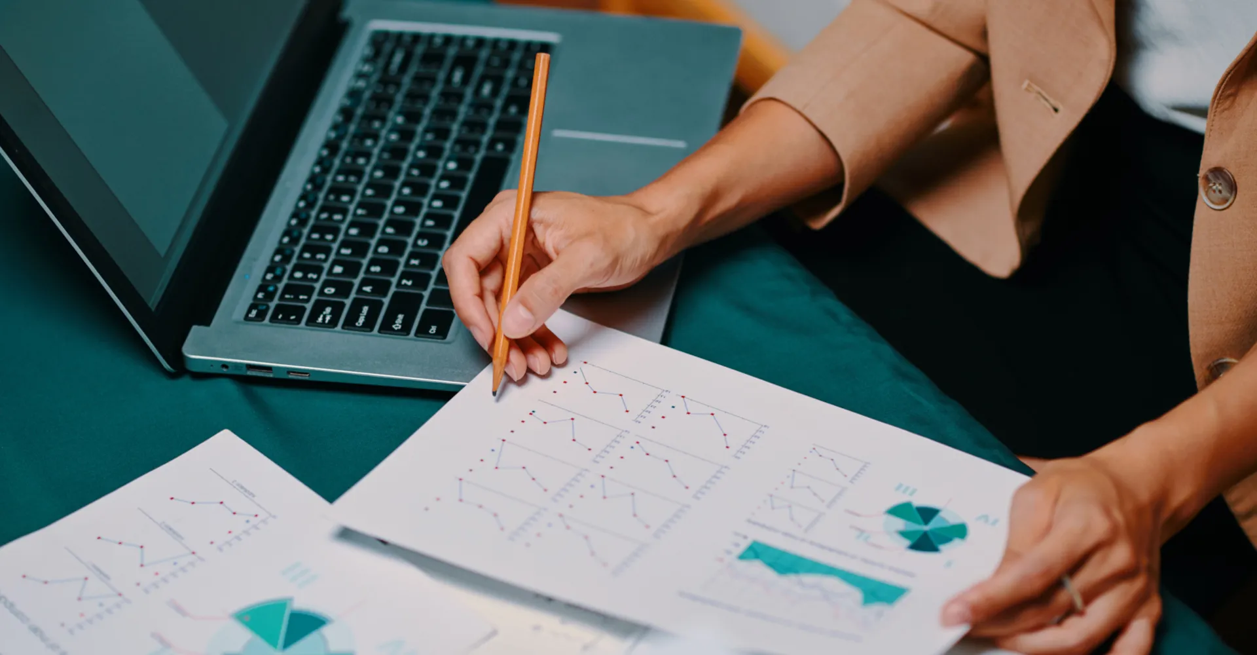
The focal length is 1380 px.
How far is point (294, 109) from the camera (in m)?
0.879
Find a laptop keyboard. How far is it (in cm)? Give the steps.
Pixel: (399, 185)
Edges: (315, 326), (484, 39)
Apparent size = √((484 − 315)² + (326 − 39)²) = 333 px
Actual size ≈ 19.8 cm
Depth = focal length × actual size / apparent size = 1380 × 19.8 / 333 = 82.1 cm
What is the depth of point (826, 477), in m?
0.641
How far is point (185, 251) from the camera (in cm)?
75.2
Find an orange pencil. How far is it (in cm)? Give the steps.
Pixel: (520, 214)
Edges: (495, 395), (543, 53)
Apparent size = √((543 − 495)² + (395 − 53)²) = 345 px
Actual size ≈ 17.7 cm
Depth = focal length × actual size / apparent size = 1380 × 17.7 / 345 = 70.8 cm
